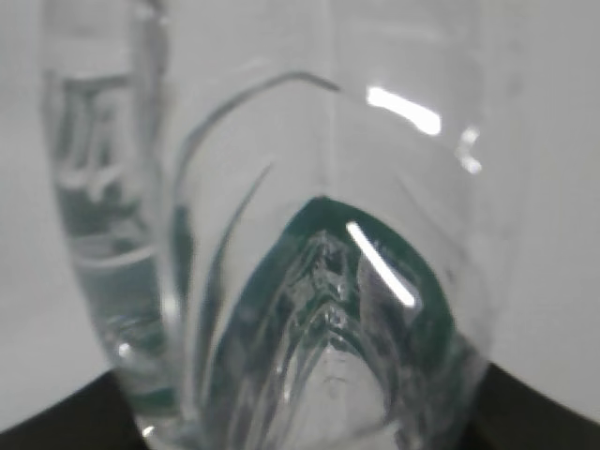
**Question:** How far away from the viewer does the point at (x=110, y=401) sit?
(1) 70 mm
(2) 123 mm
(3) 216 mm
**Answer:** 1

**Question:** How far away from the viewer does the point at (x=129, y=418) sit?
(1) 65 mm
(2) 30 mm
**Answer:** 1

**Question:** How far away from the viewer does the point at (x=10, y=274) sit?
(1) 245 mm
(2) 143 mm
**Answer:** 1

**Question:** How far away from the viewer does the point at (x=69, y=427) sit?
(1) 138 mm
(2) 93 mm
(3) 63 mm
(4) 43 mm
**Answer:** 3

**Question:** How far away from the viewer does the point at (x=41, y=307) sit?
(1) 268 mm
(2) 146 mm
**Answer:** 1

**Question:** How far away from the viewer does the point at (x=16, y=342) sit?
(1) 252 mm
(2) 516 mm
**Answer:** 1

